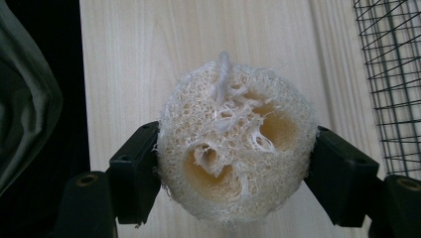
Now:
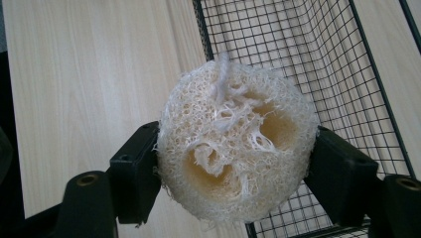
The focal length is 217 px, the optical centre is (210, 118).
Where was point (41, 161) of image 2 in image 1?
[113, 106]
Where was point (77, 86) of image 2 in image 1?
[166, 11]
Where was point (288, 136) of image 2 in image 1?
moved
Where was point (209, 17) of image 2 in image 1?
out of view
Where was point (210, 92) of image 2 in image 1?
moved
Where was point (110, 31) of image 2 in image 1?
out of view
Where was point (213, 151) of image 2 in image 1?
moved
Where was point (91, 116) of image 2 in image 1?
[183, 53]
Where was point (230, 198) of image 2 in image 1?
moved
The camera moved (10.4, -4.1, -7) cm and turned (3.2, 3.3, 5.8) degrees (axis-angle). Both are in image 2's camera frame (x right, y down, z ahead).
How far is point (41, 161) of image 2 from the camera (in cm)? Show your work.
Same point in image 1: (113, 106)
Lens distortion: small
Corrected for the turn = (113, 106) rotated by (-3.2, -3.3, -5.8) degrees = (98, 129)
Shift in x = 98 - 41 = 57 px
Pixels from centre = 98 - 210 = -112 px
Depth = (focal length * move right - pixels from centre * move ahead) / shift = (217 * 10.4 - (-112) * (-7)) / 57 = (2256.8 - 784) / 57 = 1472.8 / 57 = 25.8 cm
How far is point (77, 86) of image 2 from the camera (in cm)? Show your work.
Same point in image 1: (166, 11)
Lens distortion: small
Corrected for the turn = (166, 11) rotated by (-3.2, -3.3, -5.8) degrees = (144, 30)
Shift in x = 144 - 77 = 67 px
Pixels from centre = 144 - 210 = -66 px
Depth = (focal length * move right - pixels from centre * move ahead) / shift = (217 * 10.4 - (-66) * (-7)) / 67 = (2256.8 - 462) / 67 = 1794.8 / 67 = 26.8 cm
